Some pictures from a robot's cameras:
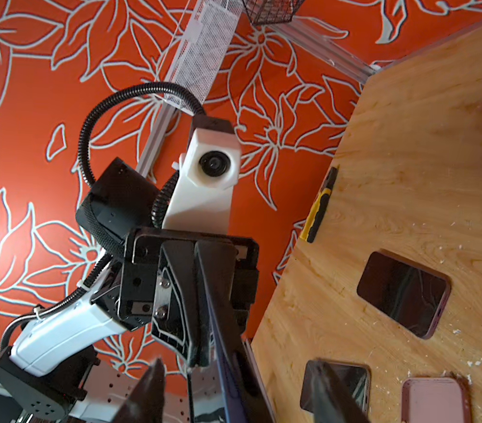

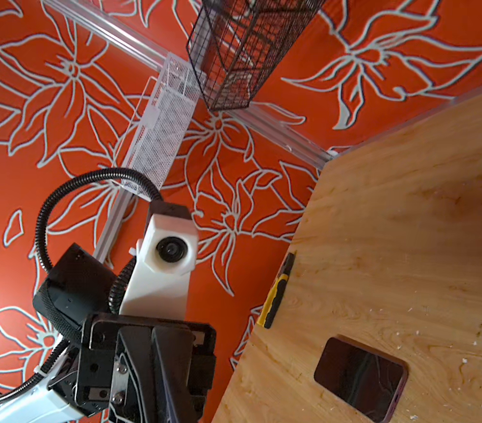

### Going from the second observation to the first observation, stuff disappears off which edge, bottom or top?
top

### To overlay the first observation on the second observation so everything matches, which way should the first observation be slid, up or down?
down

